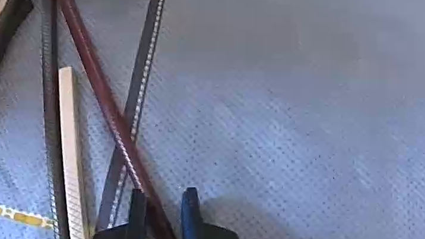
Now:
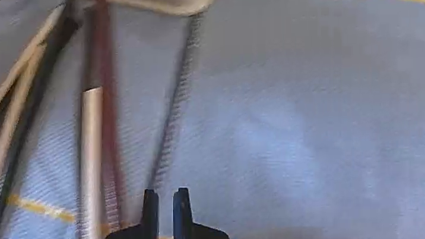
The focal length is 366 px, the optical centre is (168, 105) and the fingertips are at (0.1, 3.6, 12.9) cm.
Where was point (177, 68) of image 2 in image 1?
[141, 50]
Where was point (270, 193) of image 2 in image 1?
[250, 182]
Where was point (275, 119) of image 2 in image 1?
[251, 102]
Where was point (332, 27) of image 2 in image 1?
[308, 4]
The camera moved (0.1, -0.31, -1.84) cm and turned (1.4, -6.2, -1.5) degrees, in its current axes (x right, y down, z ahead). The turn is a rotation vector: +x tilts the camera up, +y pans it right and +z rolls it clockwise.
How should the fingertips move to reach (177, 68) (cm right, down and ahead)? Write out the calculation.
Match in image 1: (141, 50)
Lens distortion: small
Without the rotation = (141, 50) rotated by (-1.4, 6.2, 1.5) degrees = (182, 59)
Parallax in y = 59 − 68 = -9 px, too small to triangulate
Estimated depth ≈ 19.0 cm
Right of the camera = (x − centre x) × depth ÷ focal length = (177 − 168) × 19.0 ÷ 366 = 0.5 cm
Down from the camera = (y − centre y) × depth ÷ focal length = (68 − 105) × 19.0 ÷ 366 = -1.9 cm
From the fingertips = (right, down, depth) − fingertips = (0.5, -1.9, 19.0) − (0.1, 3.6, 12.9) = (0.4, -5.5, 6.1) cm
Would closing now pinch that exact spot? no
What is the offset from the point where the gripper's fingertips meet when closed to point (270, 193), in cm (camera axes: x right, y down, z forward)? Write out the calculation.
Match in image 1: (250, 182)
Lens distortion: too large to triangulate
Estimated depth ≈ 14.4 cm
Right of the camera ≈ 4.2 cm
Down from the camera ≈ 3.6 cm
From the fingertips = (right, down, depth) − fingertips = (4.2, 3.6, 14.4) − (0.1, 3.6, 12.9) = (4.1, 0.0, 1.5) cm
Would closing now pinch that exact spot? maybe
